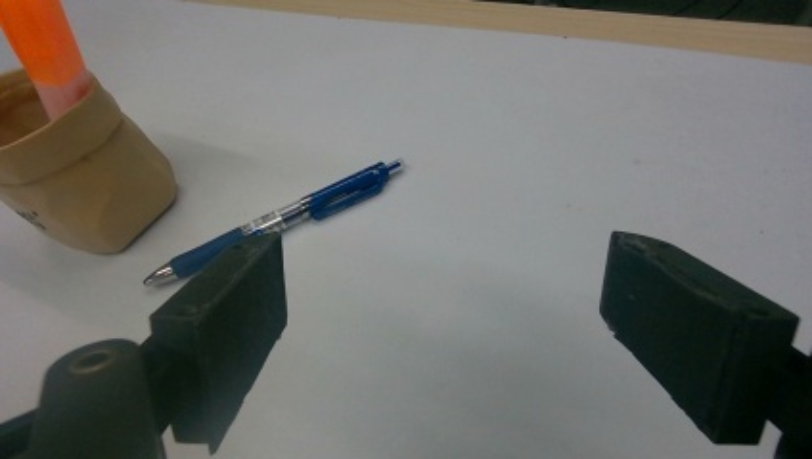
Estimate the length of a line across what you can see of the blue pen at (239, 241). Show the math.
Physical size ≈ 14.6 cm
Endpoints: (145, 284), (401, 168)
Size in the image = √((401 − 145)² + (284 − 168)²) = 281 px
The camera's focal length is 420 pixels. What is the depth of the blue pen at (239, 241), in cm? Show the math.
Depth = focal length × physical size ÷ size in the image = 420 × 14.6 ÷ 281 = 21.8 cm
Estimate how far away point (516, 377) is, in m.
0.165
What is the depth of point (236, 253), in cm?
8.5
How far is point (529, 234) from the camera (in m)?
0.207
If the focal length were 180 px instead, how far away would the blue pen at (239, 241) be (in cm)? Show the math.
Depth = focal length × physical size ÷ size in the image = 180 × 14.6 ÷ 281 = 9.4 cm
